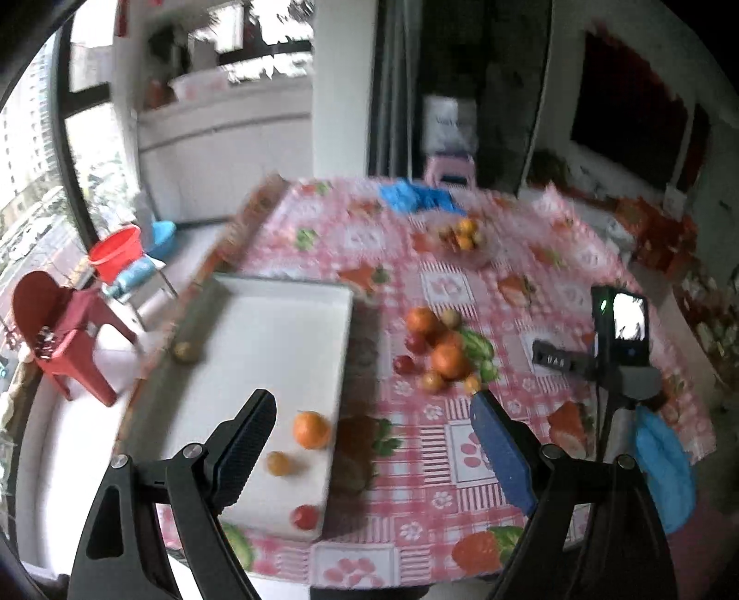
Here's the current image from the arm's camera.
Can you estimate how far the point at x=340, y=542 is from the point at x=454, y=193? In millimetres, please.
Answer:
Best guess: 772 millimetres.
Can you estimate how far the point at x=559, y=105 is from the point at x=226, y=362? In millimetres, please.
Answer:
Best guess: 2517 millimetres.
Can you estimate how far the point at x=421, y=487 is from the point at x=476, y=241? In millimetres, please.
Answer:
Best guess: 394 millimetres.
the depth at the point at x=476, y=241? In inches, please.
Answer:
It's about 18.1 inches away.
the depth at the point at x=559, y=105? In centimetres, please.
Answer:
About 135.5 centimetres from the camera.
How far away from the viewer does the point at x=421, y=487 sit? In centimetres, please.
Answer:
The point at x=421, y=487 sits about 22.7 centimetres away.
